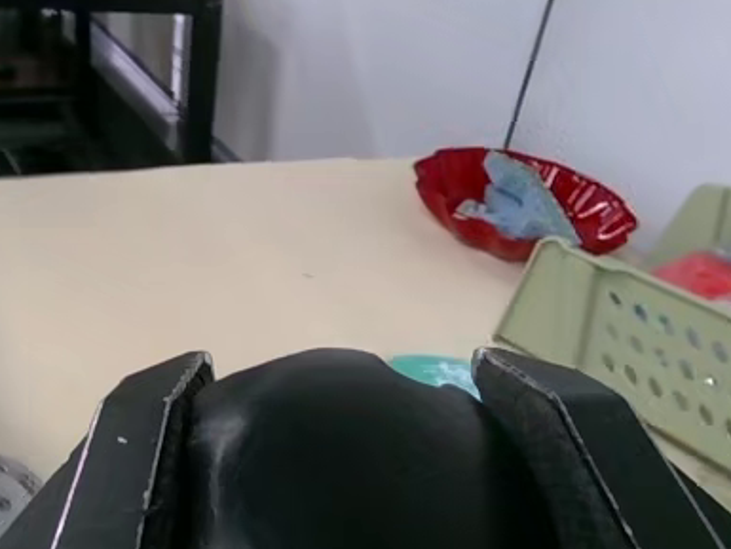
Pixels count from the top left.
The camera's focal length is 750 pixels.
<question>what is distance of the spot at (667, 234) to the camera</question>
<answer>73.9 centimeters.</answer>
<question>Which is farther from the spot the photo was taken from, the spot at (29, 477) or the spot at (166, 378)?</question>
<answer>The spot at (29, 477).</answer>
<question>Camera distance of the black T-handle at (357, 544)?</question>
<answer>6.6 centimeters.</answer>
<question>Do you think the spot at (198, 73) or the spot at (530, 242) is closer to the camera?</question>
<answer>The spot at (530, 242).</answer>
<question>Which of the two, the spot at (688, 232) or the spot at (348, 481), is further from the camera?</question>
<answer>The spot at (688, 232).</answer>
<question>Calculate the distance from the black T-handle at (357, 544) to the spot at (198, 73).</question>
<answer>152.8 centimeters.</answer>
<question>The spot at (29, 477) is how far from the spot at (688, 232)?</question>
<answer>62.2 centimeters.</answer>
